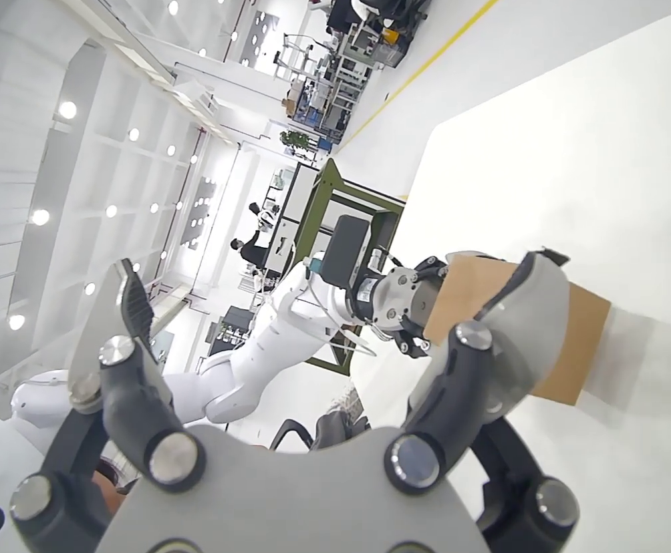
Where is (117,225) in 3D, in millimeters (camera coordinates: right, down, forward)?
(-3129, -728, 4273)

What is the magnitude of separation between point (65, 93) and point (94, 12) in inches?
40.87

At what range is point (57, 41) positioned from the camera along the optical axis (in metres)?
2.557

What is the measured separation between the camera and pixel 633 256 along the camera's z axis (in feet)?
0.803

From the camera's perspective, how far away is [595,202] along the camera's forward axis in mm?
285

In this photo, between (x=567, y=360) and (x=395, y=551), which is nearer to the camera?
(x=395, y=551)

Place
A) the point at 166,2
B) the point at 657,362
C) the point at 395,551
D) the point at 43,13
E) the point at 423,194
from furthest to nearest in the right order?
1. the point at 166,2
2. the point at 43,13
3. the point at 423,194
4. the point at 657,362
5. the point at 395,551

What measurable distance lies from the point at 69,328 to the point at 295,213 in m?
4.459

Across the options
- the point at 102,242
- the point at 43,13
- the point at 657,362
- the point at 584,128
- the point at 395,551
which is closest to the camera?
the point at 395,551

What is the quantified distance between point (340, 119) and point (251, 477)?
421.9cm

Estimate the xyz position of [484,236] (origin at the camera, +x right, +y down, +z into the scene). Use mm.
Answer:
(197, -55, 425)

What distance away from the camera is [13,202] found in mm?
2829

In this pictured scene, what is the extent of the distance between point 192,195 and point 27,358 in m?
3.112

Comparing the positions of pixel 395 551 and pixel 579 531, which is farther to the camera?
pixel 579 531

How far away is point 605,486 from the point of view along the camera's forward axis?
0.229 meters

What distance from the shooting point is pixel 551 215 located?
0.330 metres

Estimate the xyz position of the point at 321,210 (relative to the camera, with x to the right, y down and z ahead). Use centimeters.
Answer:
(-4.5, -21.9, 100.7)

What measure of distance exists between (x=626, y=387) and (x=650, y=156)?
0.180m

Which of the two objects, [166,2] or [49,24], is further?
[166,2]

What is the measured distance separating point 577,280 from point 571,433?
12.7 centimetres

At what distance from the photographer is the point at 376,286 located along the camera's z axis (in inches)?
14.86

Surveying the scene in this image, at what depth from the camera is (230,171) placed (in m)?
4.870

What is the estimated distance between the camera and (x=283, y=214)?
153.3cm
